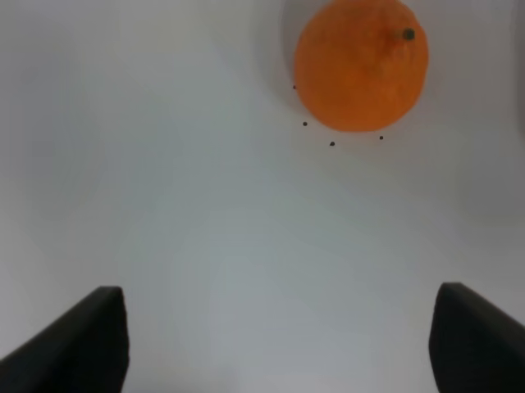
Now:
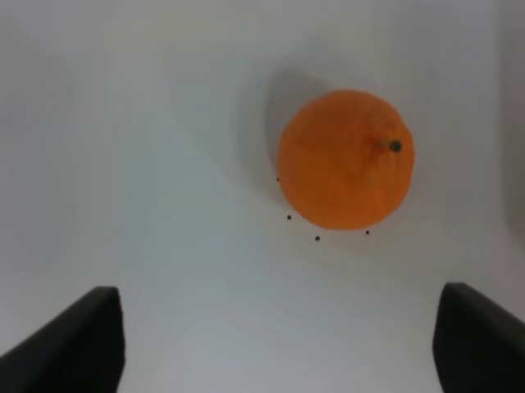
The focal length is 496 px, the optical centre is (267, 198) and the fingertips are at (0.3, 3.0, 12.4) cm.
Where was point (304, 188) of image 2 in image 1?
[320, 88]
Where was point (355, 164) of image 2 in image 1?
[369, 58]
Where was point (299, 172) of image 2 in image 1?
[315, 71]
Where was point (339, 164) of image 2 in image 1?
[354, 60]
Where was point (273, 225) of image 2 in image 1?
[290, 132]
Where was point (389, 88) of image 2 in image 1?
out of view
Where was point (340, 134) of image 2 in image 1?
[356, 30]
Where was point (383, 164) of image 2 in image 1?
[397, 57]
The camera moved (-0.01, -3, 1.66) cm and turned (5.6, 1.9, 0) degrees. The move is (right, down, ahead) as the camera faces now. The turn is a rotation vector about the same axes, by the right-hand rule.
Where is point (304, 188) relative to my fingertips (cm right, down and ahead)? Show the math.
Same point in image 1: (320, 88)
Lens distortion: small
Without the rotation = (320, 88) rotated by (-5.6, -1.9, 0) degrees = (303, 138)
Disparity in y = 138 - 188 = -50 px
Pixels from centre = 138 - 198 = -60 px
Depth = (focal length * move down - pixels from centre * move ahead) / disparity = (496 * (-3) - (-60) * 1.66) / (-50) = (-1488 - (-99.6)) / (-50) = -1388.4 / (-50) = 27.8 cm
Right of the camera = (x - centre x) * depth / focal length = (304 - 267) * 27.8 / 496 = 2.1 cm
Down from the camera = (y - centre y) * depth / focal length = (188 - 198) * 27.8 / 496 = -0.6 cm
Offset = (right, down, depth) - fingertips = (2.1, -0.6, 27.8) - (0.3, 3.0, 12.4) = (1.8, -3.6, 15.4) cm
Would the fingertips close on that exact spot? no
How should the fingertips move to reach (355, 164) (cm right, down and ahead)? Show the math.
Same point in image 1: (369, 58)
Lens distortion: small
Without the rotation = (369, 58) rotated by (-5.6, -1.9, 0) degrees = (350, 110)
Disparity in y = 110 - 164 = -54 px
Pixels from centre = 110 - 198 = -88 px
Depth = (focal length * move down - pixels from centre * move ahead) / disparity = (496 * (-3) - (-88) * 1.66) / (-54) = (-1488 - (-146.08)) / (-54) = -1341.92 / (-54) = 24.9 cm
Right of the camera = (x - centre x) * depth / focal length = (355 - 267) * 24.9 / 496 = 4.4 cm
Down from the camera = (y - centre y) * depth / focal length = (164 - 198) * 24.9 / 496 = -1.7 cm
Offset = (right, down, depth) - fingertips = (4.4, -1.7, 24.9) - (0.3, 3.0, 12.4) = (4.1, -4.7, 12.5) cm
Would the fingertips close on that exact spot? no
